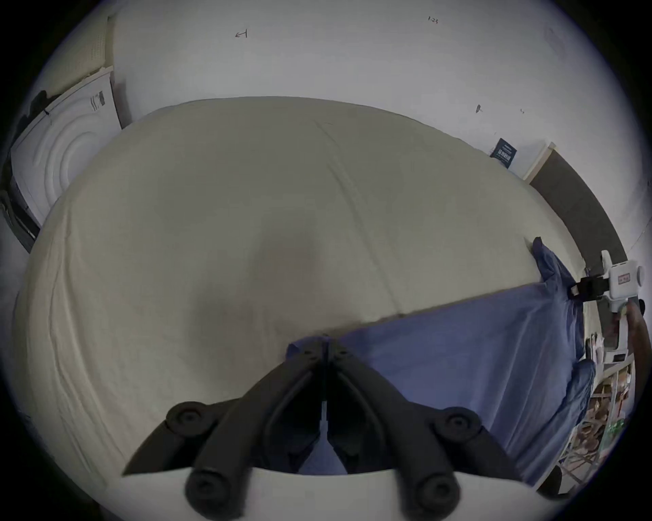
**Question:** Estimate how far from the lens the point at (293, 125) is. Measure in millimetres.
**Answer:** 319 mm

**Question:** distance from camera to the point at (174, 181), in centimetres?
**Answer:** 19.0 cm

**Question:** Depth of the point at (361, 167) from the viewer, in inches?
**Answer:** 10.0 in

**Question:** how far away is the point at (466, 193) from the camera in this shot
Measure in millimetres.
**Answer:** 286 mm

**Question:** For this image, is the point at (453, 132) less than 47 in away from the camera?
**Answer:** yes

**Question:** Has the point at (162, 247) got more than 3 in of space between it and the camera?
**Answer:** yes

